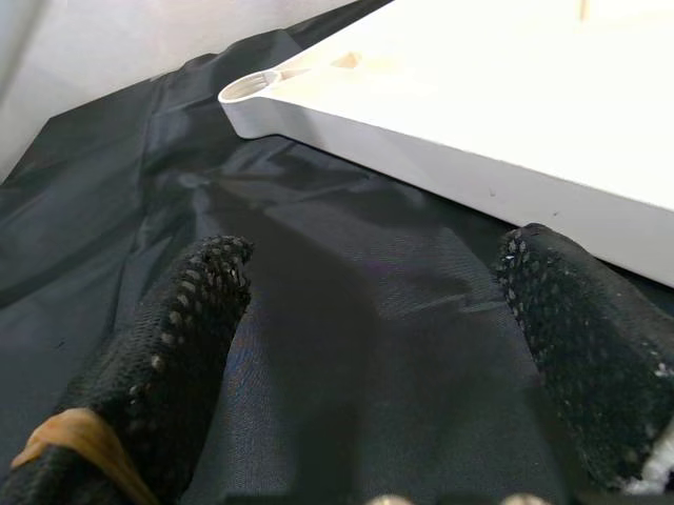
Which is the more faraway one, the surface at (467,336) or the surface at (110,345)? Reply in plain English.

The surface at (467,336).

I want to know how far the surface at (272,223) is from the camera. Reply in plain English.

It's about 243 millimetres away.

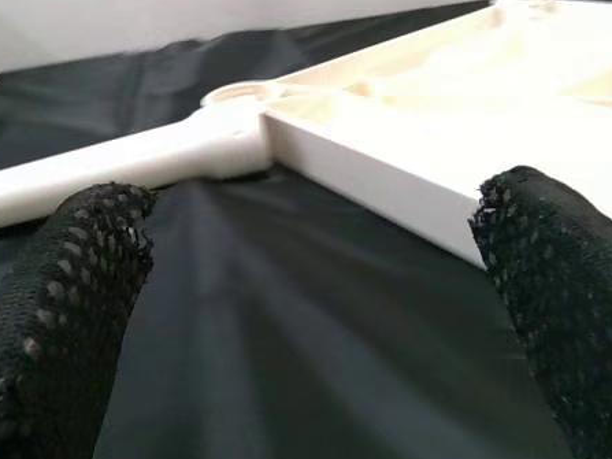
Which is the more faraway one, the surface at (199,439) or the surface at (138,280)? Reply in plain English.

The surface at (199,439).

I want to know how far the surface at (285,296) is from the camera. Reply in plain English.

It's about 215 millimetres away.

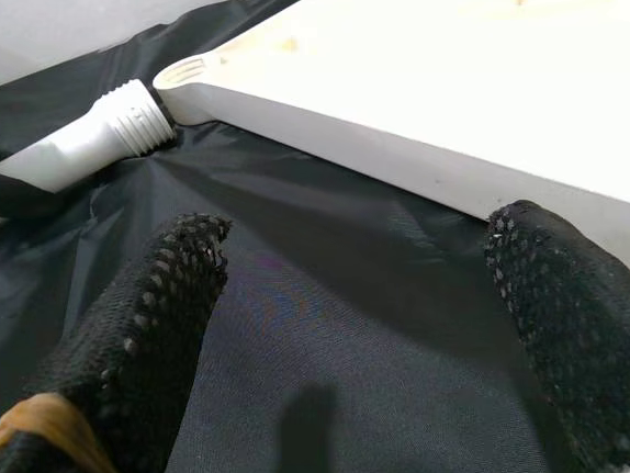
Which is the more faraway one, the surface at (256,387) or the surface at (47,159)? Reply in plain English.

The surface at (47,159).

I want to know how far the surface at (101,120) is from the camera. Reply in plain English.

It's about 295 millimetres away.

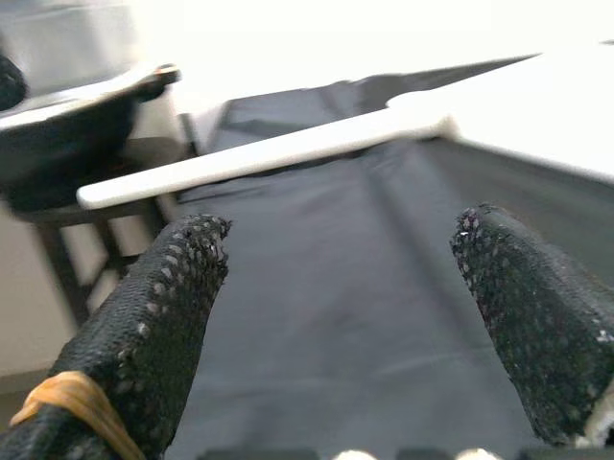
Which is the more faraway one, the surface at (580,196) or the surface at (538,54)? Reply in plain English.

The surface at (538,54).

I want to know how far the surface at (158,331) is from the camera. Reply in plain English.

It's about 64 millimetres away.

